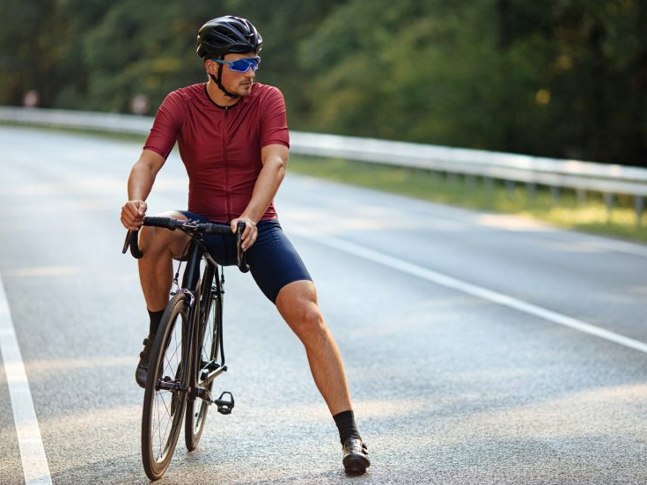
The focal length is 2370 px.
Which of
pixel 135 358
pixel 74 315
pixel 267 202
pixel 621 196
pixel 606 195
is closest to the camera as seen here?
pixel 267 202

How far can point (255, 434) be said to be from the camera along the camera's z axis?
12.2 meters

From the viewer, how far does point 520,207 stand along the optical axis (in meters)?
42.5

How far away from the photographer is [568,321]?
19.3 meters

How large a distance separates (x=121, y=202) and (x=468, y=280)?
60.1ft

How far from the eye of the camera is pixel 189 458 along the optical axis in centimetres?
1134

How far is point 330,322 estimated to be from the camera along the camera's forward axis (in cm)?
1908

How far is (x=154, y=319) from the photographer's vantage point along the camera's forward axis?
35.9 feet

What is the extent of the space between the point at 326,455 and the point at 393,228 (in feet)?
76.7

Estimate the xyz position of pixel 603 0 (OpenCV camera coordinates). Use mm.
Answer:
(9396, -8126, 79671)

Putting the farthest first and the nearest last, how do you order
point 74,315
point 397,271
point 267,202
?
point 397,271 → point 74,315 → point 267,202

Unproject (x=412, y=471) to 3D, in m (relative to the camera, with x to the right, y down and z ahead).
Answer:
(0.41, 1.04, 10.83)

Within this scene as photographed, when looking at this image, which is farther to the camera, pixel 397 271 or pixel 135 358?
pixel 397 271

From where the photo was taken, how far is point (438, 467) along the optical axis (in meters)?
10.9

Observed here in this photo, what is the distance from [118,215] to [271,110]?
2588 cm

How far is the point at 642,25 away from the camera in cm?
7755

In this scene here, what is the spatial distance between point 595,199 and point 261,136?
37.3m

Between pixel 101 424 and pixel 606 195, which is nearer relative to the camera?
pixel 101 424

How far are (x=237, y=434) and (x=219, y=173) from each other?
188 centimetres

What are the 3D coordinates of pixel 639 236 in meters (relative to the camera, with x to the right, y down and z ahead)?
(4.48, -0.09, 33.65)

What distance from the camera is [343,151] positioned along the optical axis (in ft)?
214

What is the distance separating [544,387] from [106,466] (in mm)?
4199

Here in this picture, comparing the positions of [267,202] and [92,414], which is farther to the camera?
[92,414]
